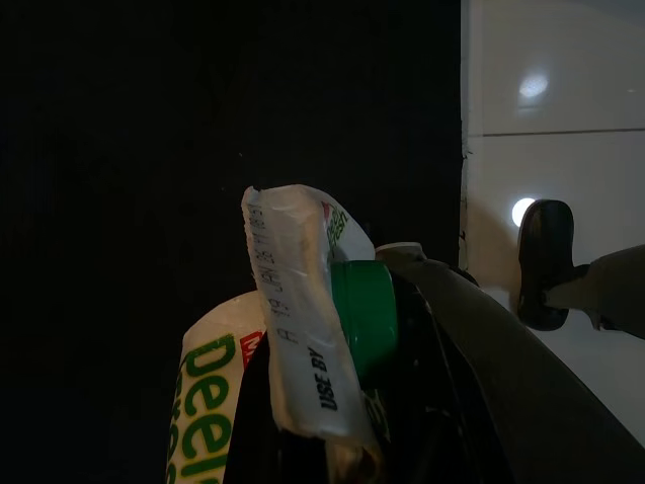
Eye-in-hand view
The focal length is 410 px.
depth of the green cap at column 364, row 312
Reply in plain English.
It's about 8 cm away.
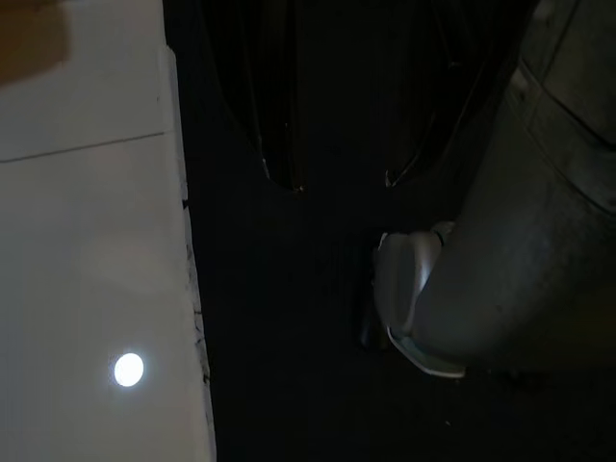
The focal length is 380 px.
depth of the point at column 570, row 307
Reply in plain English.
It's about 14 cm away.
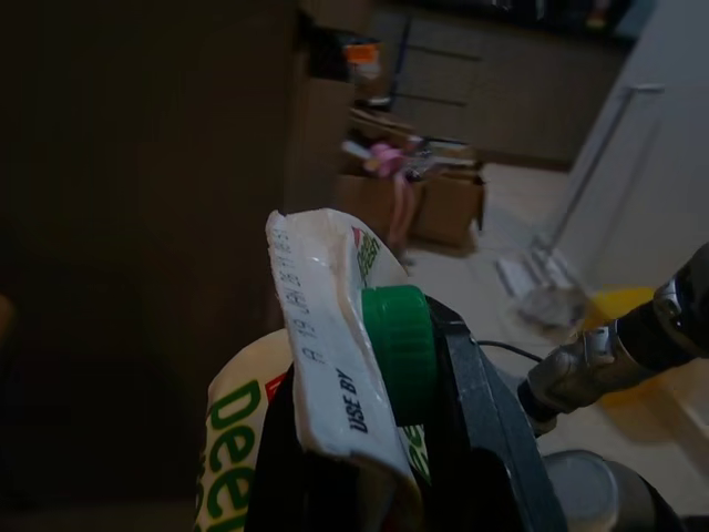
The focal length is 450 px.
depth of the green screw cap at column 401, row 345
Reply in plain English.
It's about 8 cm away.
